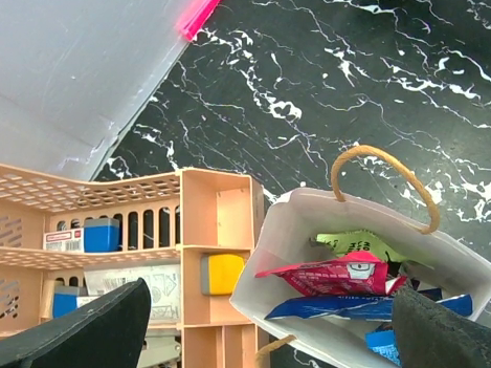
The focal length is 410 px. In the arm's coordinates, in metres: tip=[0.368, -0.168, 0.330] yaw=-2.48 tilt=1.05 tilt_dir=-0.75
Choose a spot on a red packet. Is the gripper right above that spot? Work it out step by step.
Red packet: pixel (358, 272)
Spot straight below the gripper: (325, 302)
Error right in the picture ≈ 0.024 m
Error up in the picture ≈ 0.021 m
Picture right, in the arm's axes = (cos(yaw), sin(yaw)) = (cos(-2.48), sin(-2.48)) = (-0.789, -0.614)
Picture up, in the arm's axes = (-sin(yaw), cos(yaw)) = (0.614, -0.789)
Move = error right × picture right + error up × picture up = 0.024 × (-0.789, -0.614) + 0.021 × (0.614, -0.789) = (-0.006, -0.031) m
Goal = tip + move = (0.368, -0.168) + (-0.006, -0.031) = (0.362, -0.199) m
Length of the move = √((-0.006)² + (-0.031)²) = 0.032 m
Lined up (within 0.02 m)? 0.032 ≥ 0.02, so no
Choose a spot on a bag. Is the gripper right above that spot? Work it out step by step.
Bag: pixel (305, 213)
Spot straight below the gripper: (325, 302)
Error right in the picture ≈ -0.014 m
Error up in the picture ≈ 0.064 m
Picture right, in the arm's axes = (cos(yaw), sin(yaw)) = (cos(-2.48), sin(-2.48)) = (-0.789, -0.614)
Picture up, in the arm's axes = (-sin(yaw), cos(yaw)) = (0.614, -0.789)
Move = error right × picture right + error up × picture up = -0.014 × (-0.789, -0.614) + 0.064 × (0.614, -0.789) = (0.050, -0.042) m
Goal = tip + move = (0.368, -0.168) + (0.050, -0.042) = (0.418, -0.210) m
Length of the move = √(0.050² + (-0.042)²) = 0.065 m
Lined up (within 0.02 m)? 0.065 ≥ 0.02, so no
